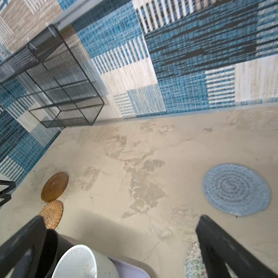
**Say the depth of the blue-grey coaster at [236, 189]. Use mm. Number only.**
330

**If I'm looking through this camera, how far away is point [209, 106] in mm? Number only.**
539

**How far into the scene is point [140, 17], counting from the camera in mm? Number only.**
419

**What's the depth to point [129, 11] in mm? Number only.**
416

**Tell me how far into the scene point [102, 195] sits, measured from the camera. Use mm. Number only.**
440

